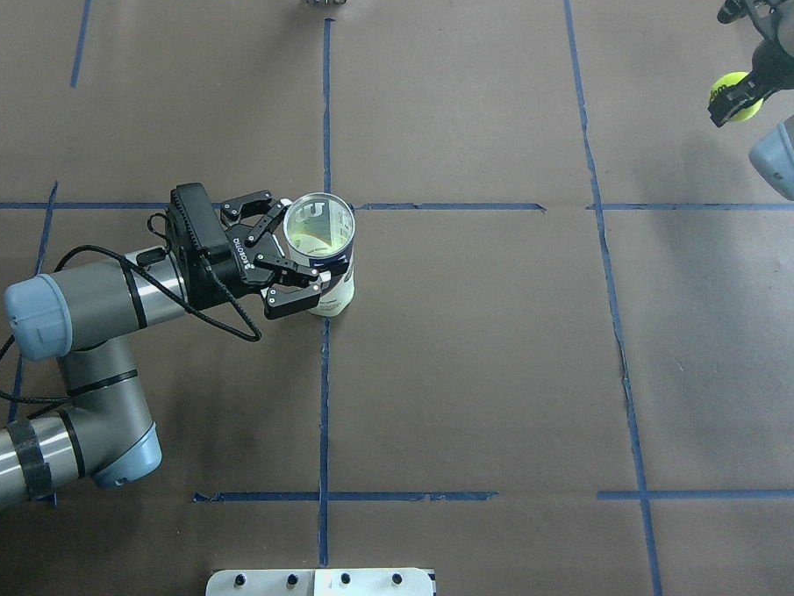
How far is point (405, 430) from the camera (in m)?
0.79
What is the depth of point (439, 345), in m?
0.82
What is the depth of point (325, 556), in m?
0.73
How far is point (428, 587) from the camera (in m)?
0.71
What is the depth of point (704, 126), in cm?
94.5
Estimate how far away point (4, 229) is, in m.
0.88
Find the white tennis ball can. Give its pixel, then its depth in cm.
(320, 227), 74.0 cm
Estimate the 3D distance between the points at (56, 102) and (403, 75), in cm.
54.7
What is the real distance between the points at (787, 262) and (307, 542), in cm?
76.4
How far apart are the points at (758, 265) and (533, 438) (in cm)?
41.5
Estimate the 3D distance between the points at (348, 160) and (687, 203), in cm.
50.1
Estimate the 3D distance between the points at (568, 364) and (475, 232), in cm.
22.3
